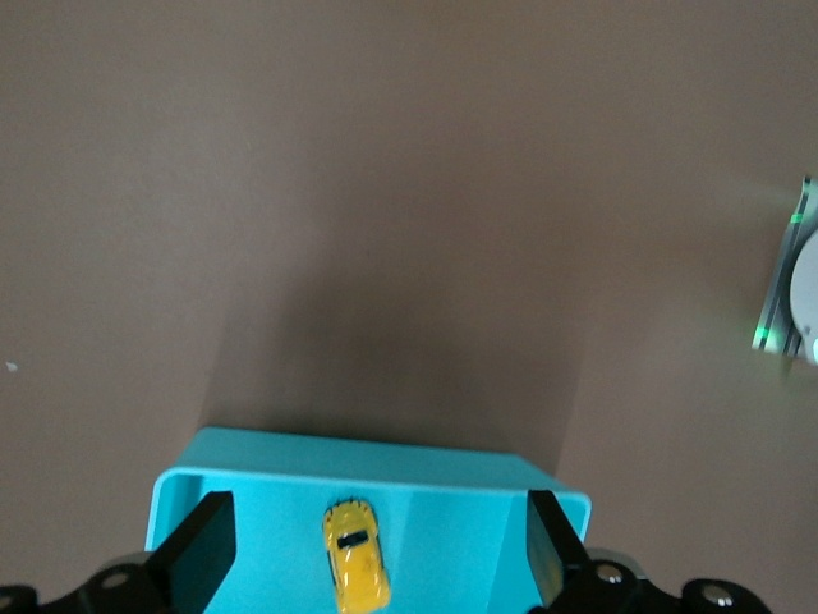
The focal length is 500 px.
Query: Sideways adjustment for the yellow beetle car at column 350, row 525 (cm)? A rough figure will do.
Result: Left: 4 cm.
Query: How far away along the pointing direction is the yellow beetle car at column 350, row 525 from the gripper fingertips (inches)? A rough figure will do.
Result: Roughly 9 in.
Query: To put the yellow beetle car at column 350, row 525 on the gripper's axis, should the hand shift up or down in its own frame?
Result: Down.
